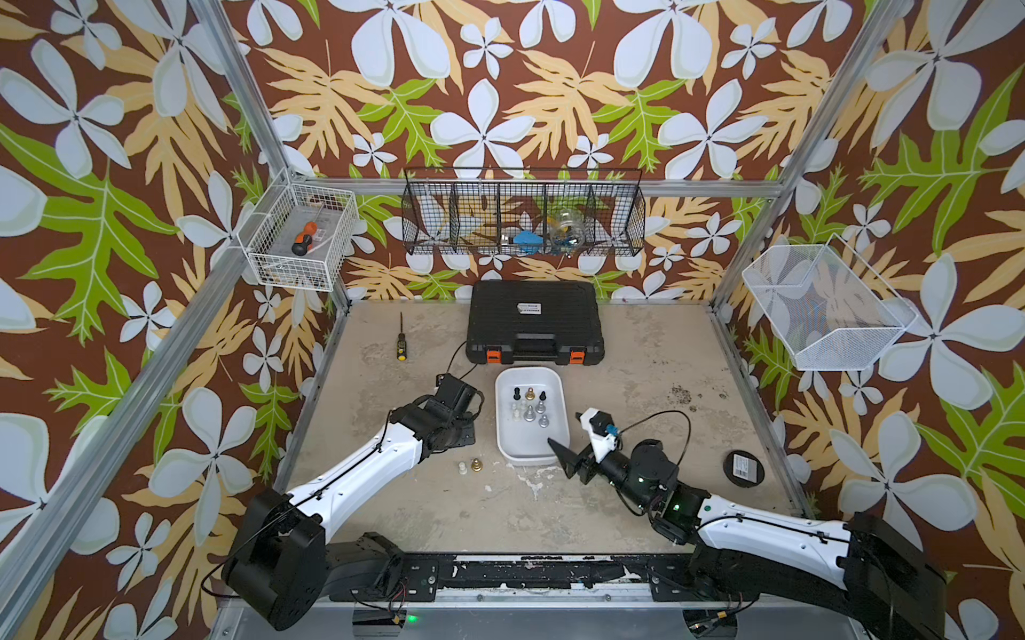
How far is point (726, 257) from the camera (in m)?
1.137
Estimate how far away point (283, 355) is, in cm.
95.0
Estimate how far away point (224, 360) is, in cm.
73.8
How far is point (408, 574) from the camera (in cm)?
75.8
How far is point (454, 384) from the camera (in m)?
0.665
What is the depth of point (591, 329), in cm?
107.8
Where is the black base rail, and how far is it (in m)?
(548, 577), 0.765 m
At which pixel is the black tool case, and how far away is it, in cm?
(528, 320), 110.7 cm
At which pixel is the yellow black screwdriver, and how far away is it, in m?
(401, 341), 1.112 m
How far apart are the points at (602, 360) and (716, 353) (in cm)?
34.5
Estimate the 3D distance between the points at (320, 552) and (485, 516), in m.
0.466
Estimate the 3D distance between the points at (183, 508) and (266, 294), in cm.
44.8
